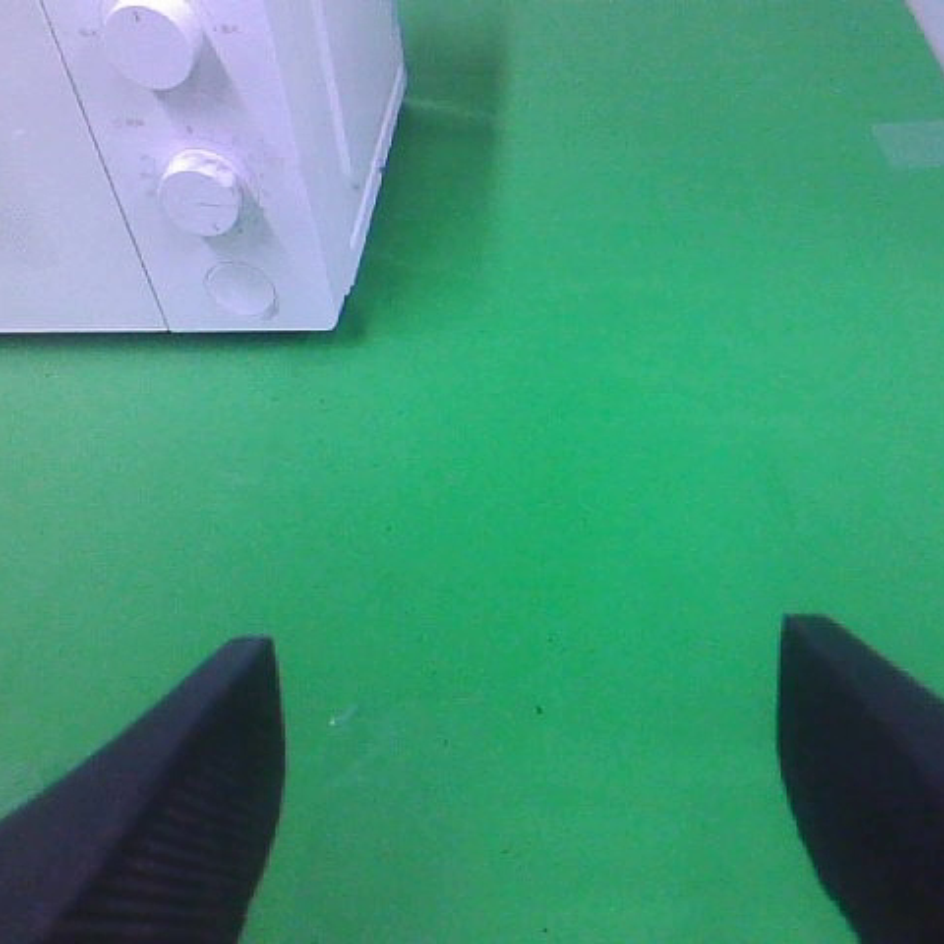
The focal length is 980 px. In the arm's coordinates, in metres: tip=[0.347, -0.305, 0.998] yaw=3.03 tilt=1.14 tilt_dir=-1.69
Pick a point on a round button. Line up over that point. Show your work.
Round button: pixel (150, 38)
Going straight down, the gripper lands: below the picture
Gap right in the picture ≈ -0.141 m
Gap up in the picture ≈ 0.332 m
Picture right, in the arm's axes = (cos(yaw), sin(yaw)) = (cos(3.03), sin(3.03)) = (-0.994, 0.111)
Picture up, in the arm's axes = (-sin(yaw), cos(yaw)) = (-0.111, -0.994)
Move = gap right · picture right + gap up · picture up = -0.141 · (-0.994, 0.111) + 0.332 · (-0.111, -0.994) = (0.103, -0.346) m
Target = tip + move = (0.347, -0.305) + (0.103, -0.346) = (0.450, -0.651) m
Distance to move = √(0.103² + (-0.346)²) = 0.361 m
Already lined up (within 0.02 m)? 0.361 ≥ 0.02, so no
